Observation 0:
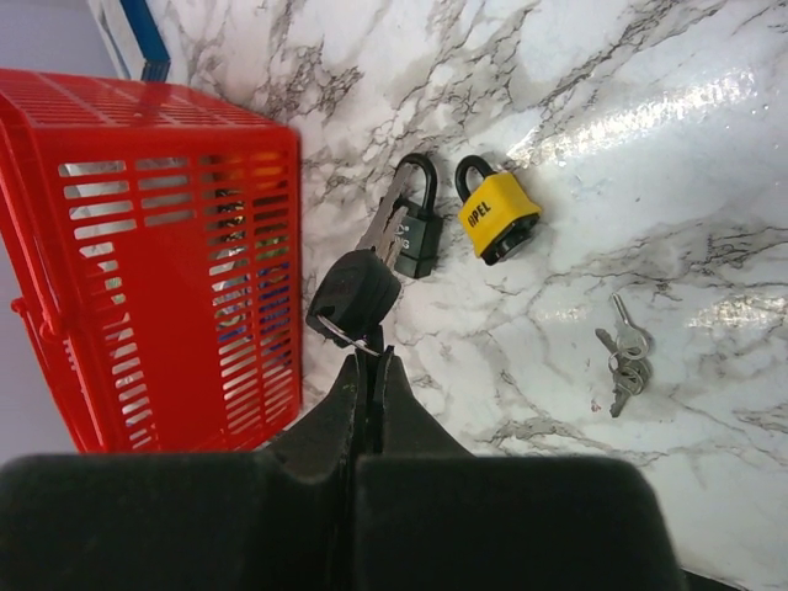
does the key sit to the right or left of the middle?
right

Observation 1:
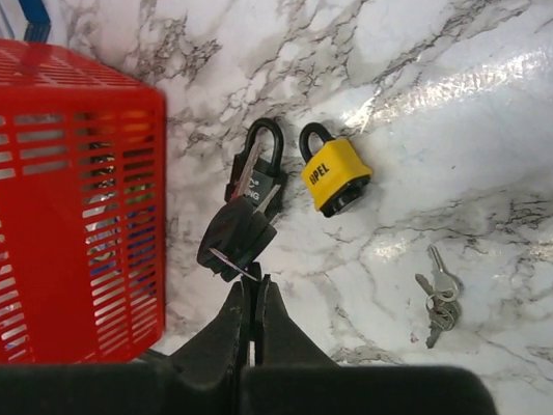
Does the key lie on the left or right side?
right

